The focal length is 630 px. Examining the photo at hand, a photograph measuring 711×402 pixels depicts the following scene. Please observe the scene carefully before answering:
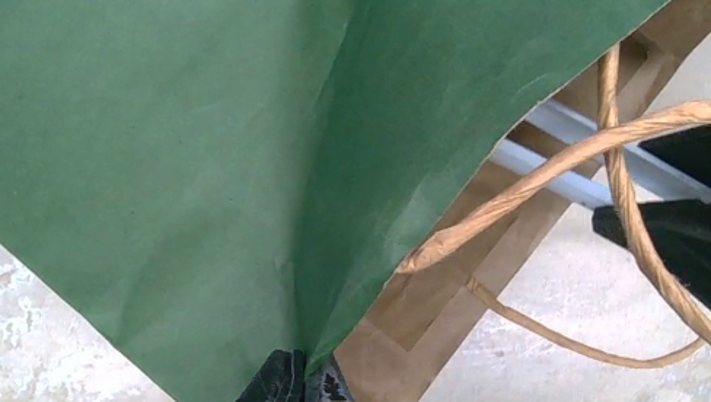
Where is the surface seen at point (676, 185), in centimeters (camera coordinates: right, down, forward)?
(11.2, -0.5, 22.2)

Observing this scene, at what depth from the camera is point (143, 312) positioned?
8.06 inches

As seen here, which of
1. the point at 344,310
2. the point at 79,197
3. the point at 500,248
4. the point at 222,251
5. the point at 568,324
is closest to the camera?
the point at 344,310

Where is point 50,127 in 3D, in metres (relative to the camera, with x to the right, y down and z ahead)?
(-0.113, -0.027, 0.231)

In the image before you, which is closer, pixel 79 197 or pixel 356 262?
pixel 356 262

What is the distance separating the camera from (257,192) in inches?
7.91

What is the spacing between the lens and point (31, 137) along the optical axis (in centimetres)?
23.2

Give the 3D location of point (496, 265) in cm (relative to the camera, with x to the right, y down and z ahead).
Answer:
(6.0, 2.8, 26.8)

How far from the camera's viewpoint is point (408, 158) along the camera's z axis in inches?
5.13

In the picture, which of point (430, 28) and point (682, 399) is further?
point (682, 399)

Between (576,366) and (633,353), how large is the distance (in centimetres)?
3.7

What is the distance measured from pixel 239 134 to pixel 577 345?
254mm

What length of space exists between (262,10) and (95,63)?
0.067 meters

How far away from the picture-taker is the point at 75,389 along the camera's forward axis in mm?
324

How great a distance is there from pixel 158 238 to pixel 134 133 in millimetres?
40

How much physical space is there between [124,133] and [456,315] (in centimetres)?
15.2

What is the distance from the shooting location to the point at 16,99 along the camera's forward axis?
235 millimetres

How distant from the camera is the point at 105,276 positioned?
21.3 cm

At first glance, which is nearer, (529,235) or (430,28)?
(430,28)

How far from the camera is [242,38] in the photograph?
21.4 cm

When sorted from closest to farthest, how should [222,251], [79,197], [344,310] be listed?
[344,310], [222,251], [79,197]

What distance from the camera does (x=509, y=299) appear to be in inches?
14.06

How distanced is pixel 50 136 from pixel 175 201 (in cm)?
6.0
